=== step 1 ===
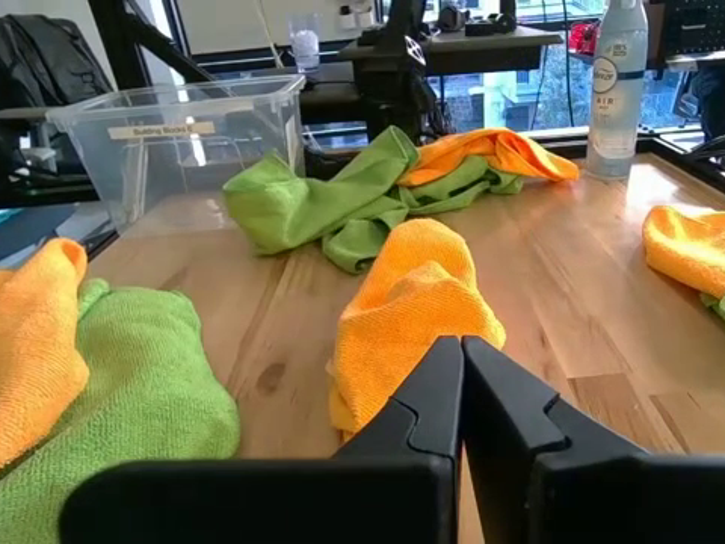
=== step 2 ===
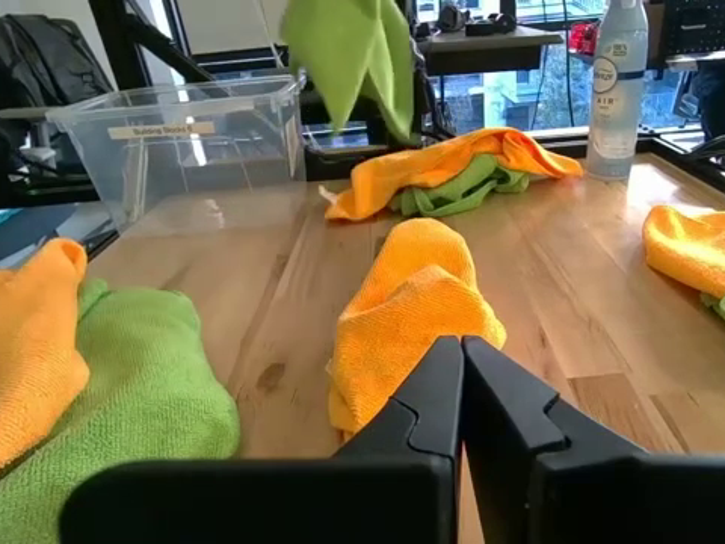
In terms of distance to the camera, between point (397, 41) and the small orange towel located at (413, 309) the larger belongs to point (397, 41).
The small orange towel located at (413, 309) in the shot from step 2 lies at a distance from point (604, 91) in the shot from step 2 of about 45.4 cm.
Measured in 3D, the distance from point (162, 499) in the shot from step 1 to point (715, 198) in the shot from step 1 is 64.5 cm.
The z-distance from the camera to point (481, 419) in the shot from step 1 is 8.1 cm.
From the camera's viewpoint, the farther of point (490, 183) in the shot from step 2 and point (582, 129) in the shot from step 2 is point (582, 129) in the shot from step 2.
